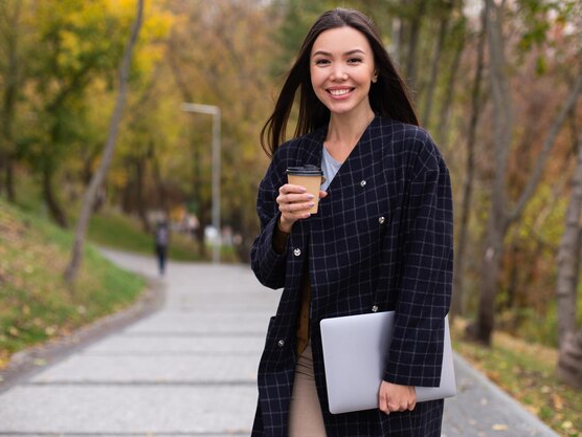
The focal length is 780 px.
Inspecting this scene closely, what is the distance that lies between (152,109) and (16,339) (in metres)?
24.7

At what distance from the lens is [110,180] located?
132ft

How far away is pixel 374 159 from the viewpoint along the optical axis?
2447mm

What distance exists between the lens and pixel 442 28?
42.4 feet

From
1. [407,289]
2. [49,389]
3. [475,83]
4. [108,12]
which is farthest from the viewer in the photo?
[108,12]

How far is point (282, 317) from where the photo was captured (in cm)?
246

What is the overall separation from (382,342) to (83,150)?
100ft

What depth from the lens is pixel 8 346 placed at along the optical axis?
8039mm

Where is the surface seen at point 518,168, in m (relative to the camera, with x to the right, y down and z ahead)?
(5.90, -1.30, 20.13)

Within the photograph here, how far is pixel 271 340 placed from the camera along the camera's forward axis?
98.2 inches

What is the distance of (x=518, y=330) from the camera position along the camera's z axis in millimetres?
20297

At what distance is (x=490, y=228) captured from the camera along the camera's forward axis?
1089 centimetres

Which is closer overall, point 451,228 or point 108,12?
point 451,228

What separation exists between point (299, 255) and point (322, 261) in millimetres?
77

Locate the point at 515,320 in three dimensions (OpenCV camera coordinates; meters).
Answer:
(6.13, 2.77, 21.20)

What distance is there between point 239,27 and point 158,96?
5.25m

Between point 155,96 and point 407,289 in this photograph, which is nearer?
point 407,289

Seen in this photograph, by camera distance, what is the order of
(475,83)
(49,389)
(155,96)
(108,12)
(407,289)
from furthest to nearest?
(155,96)
(108,12)
(475,83)
(49,389)
(407,289)

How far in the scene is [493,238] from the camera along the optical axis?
1086cm

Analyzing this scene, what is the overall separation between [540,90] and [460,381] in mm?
13360

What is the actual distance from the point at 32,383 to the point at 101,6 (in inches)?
534

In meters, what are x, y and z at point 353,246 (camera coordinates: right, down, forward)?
(0.19, 0.09, 2.39)

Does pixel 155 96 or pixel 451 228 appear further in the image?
pixel 155 96
